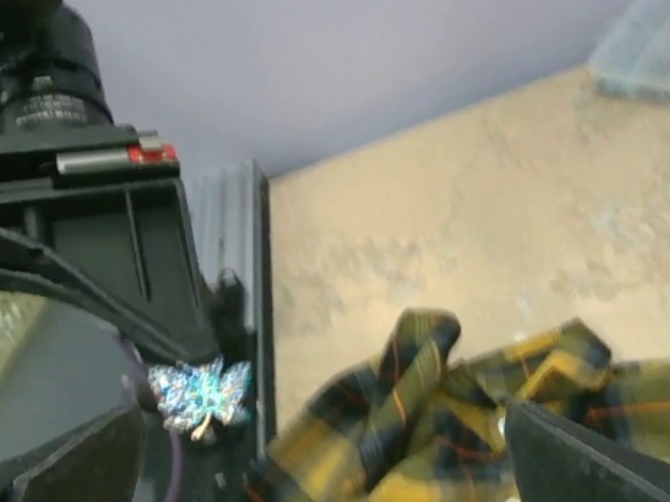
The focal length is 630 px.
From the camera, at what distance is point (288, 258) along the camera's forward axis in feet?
2.434

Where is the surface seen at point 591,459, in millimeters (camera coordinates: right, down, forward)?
(41, 33, 100)

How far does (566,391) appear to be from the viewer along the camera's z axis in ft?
1.543

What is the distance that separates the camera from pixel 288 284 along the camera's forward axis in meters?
0.719

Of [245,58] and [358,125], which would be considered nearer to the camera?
[245,58]

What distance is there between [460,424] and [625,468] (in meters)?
0.406

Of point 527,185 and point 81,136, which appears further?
point 527,185

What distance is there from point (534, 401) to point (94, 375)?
1.698ft

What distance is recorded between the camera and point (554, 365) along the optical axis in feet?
1.602

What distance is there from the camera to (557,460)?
113 millimetres

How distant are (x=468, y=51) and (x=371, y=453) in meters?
0.512

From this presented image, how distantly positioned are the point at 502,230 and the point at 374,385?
21.6 cm

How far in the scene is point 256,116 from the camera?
2.625ft

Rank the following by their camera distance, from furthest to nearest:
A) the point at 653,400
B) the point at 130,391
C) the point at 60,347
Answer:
the point at 60,347 > the point at 130,391 > the point at 653,400

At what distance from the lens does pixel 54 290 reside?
27.6 centimetres

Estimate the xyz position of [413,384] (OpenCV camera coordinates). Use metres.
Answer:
(0.055, 0.094, 0.442)

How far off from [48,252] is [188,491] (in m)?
0.423

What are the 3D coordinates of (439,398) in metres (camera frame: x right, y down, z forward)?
(0.081, 0.115, 0.488)

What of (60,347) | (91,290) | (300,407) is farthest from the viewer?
(60,347)

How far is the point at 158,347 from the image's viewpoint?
26.1 cm

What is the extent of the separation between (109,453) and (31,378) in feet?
2.486

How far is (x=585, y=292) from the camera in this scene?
56.9 cm

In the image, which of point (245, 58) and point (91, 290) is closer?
point (91, 290)
